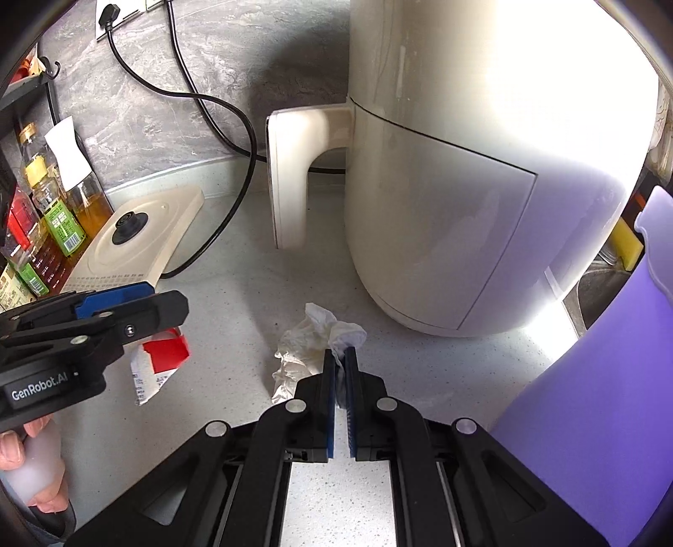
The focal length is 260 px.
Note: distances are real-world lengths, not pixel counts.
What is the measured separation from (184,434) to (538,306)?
0.840 feet

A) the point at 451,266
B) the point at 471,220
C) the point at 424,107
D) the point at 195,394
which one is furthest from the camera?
the point at 195,394

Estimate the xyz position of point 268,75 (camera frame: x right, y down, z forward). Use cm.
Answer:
(-7.4, -23.5, 20.5)

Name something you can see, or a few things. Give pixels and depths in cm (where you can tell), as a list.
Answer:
- wrapper [162, 358]: 12.7 cm
- crumpled white tissue [306, 349]: 13.4 cm
- purple bin [610, 399]
- air fryer [462, 189]: 8.8 cm

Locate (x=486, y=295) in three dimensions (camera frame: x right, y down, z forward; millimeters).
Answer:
(82, 4, 125)

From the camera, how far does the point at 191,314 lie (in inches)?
7.61

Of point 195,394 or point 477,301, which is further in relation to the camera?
point 195,394

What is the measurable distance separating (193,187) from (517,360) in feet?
1.282

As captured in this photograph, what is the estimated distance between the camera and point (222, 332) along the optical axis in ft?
0.601

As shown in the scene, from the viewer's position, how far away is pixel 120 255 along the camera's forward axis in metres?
0.206

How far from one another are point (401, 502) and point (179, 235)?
0.284 meters

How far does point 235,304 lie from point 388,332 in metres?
0.122

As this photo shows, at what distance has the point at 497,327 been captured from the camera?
5.97 inches

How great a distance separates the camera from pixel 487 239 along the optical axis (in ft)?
0.324

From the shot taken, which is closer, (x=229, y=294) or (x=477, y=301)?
(x=477, y=301)

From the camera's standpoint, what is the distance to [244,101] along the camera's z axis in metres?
0.226

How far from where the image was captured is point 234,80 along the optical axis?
0.203 m

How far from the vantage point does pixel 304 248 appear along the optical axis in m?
0.238
